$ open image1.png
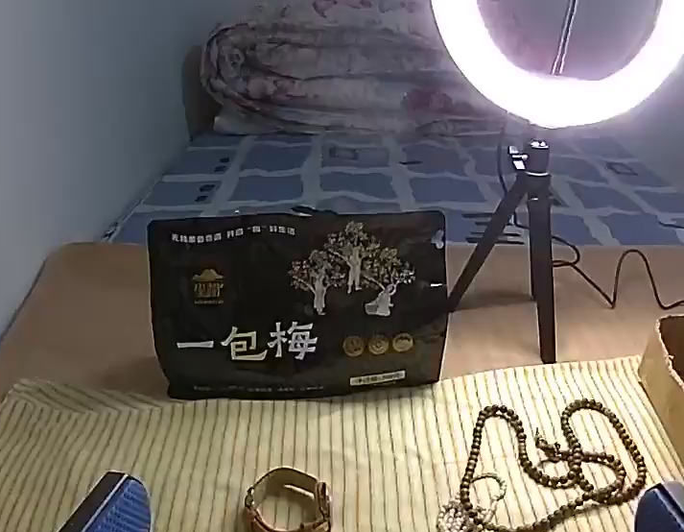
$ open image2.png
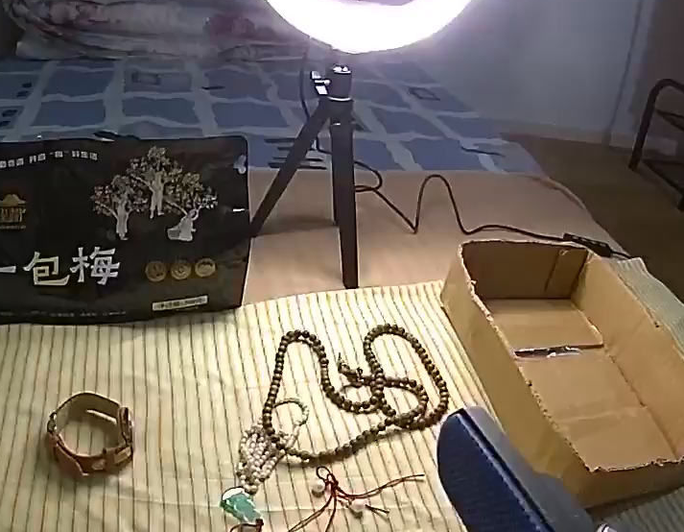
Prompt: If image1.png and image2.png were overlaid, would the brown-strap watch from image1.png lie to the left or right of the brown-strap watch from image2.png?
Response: right

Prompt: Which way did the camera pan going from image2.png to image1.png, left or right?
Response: left

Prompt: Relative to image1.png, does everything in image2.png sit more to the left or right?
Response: left

